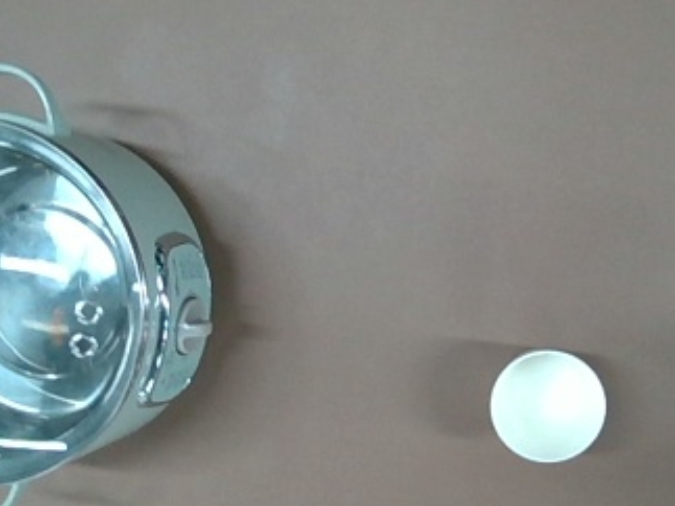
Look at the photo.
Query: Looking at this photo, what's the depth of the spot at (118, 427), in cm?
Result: Approximately 56.3 cm.
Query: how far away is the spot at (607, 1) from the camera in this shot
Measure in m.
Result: The spot at (607, 1) sits about 0.601 m away.
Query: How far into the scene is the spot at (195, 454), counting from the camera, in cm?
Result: 66.4 cm or so.
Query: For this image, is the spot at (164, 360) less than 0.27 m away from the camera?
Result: no
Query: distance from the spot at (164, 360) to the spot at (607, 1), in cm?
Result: It's about 41.3 cm.
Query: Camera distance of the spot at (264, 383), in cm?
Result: About 65.3 cm from the camera.
